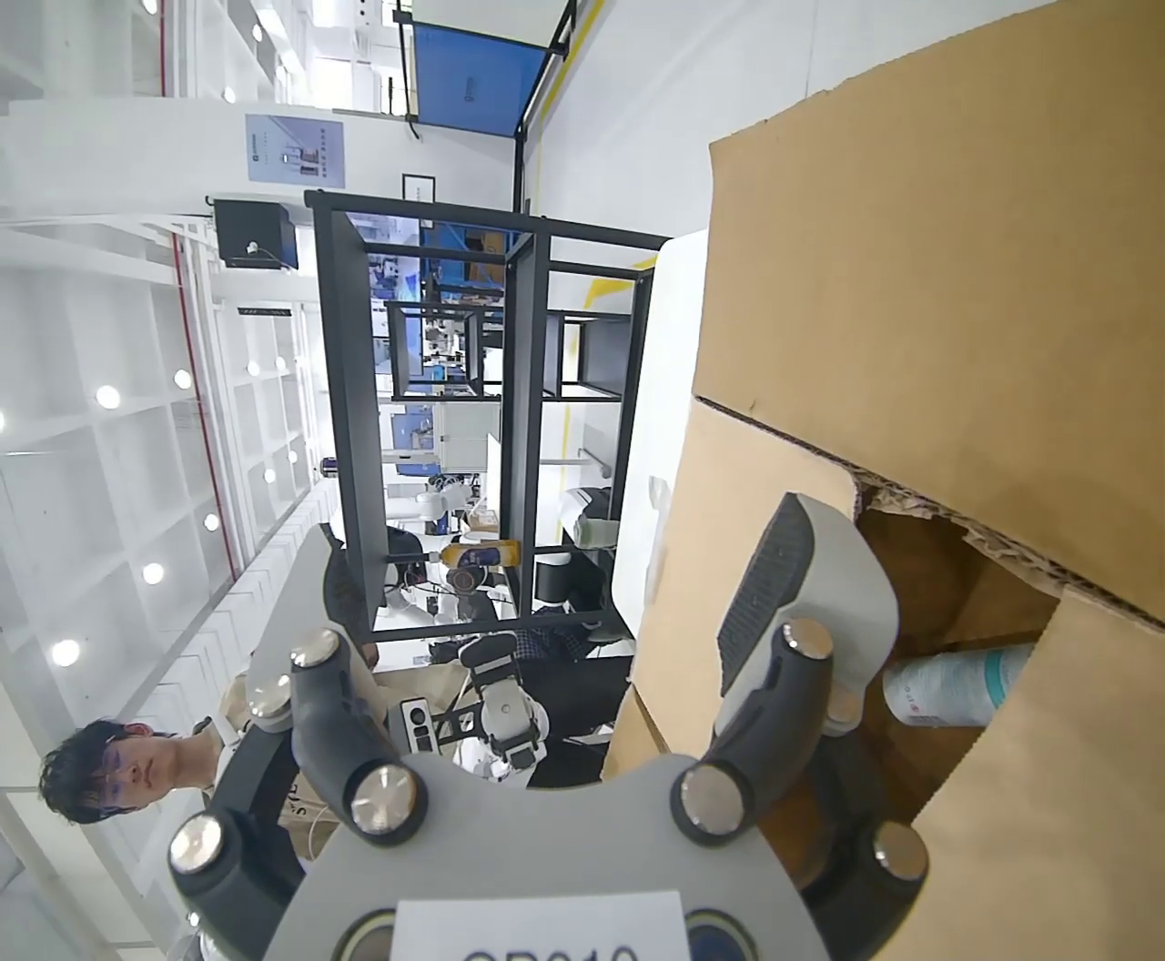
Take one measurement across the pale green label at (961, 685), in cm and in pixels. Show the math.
Physical size ~ 3.8 cm
Endpoints: (957, 652), (967, 727)
Apparent size = sqrt((967 - 957)**2 + (727 - 652)**2) = 76 px
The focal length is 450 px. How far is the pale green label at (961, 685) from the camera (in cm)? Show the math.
Distance from the camera = focal length * physical size / apparent size = 450 * 3.8 / 76 = 22.5 cm
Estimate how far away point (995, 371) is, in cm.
10.5
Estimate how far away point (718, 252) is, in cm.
21.2
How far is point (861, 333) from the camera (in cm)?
14.2
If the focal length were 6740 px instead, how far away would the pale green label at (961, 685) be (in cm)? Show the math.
Distance from the camera = focal length * physical size / apparent size = 6740 * 3.8 / 76 = 337.0 cm
